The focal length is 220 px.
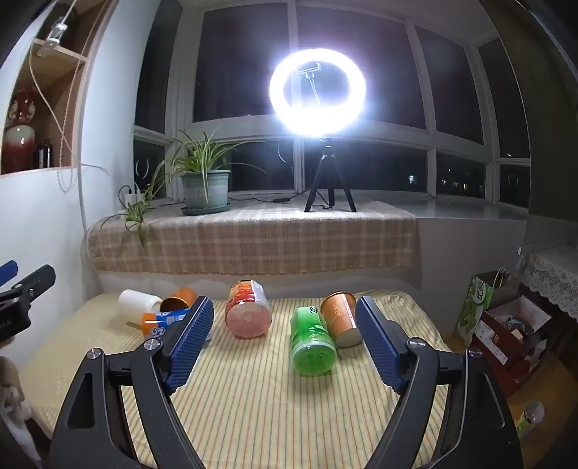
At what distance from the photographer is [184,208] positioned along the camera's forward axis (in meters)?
0.593

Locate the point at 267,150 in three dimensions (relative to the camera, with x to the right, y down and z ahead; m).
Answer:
(-0.094, -0.493, 1.154)

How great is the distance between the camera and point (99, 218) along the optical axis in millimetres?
529

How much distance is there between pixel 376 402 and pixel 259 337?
23.0cm

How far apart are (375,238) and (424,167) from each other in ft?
3.602

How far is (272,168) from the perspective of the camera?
1.187m

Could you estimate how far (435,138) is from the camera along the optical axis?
1093 mm

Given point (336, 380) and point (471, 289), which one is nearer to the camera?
point (336, 380)

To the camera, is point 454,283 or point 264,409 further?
point 454,283

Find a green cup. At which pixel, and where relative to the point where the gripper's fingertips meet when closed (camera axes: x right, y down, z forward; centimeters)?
(313, 341), offset (3.7, 10.0, 14.6)

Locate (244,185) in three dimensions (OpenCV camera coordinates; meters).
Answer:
(-0.226, -0.306, 1.213)

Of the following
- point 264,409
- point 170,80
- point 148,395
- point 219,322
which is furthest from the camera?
point 170,80

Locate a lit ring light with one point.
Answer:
[318,92]

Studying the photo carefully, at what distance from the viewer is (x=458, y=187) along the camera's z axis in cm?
119.5

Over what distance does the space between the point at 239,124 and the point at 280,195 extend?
0.460 m

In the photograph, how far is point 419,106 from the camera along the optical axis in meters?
1.068

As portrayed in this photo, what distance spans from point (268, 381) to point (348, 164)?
1.176 meters

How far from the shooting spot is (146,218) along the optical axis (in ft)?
1.754

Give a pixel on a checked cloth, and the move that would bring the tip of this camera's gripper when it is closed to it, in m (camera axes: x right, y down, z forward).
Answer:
(253, 242), offset (-0.070, -0.031, 0.353)

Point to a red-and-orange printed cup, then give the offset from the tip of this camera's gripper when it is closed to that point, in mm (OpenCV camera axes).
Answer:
(248, 313), offset (-62, 87, 226)

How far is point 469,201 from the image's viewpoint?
119.7 centimetres
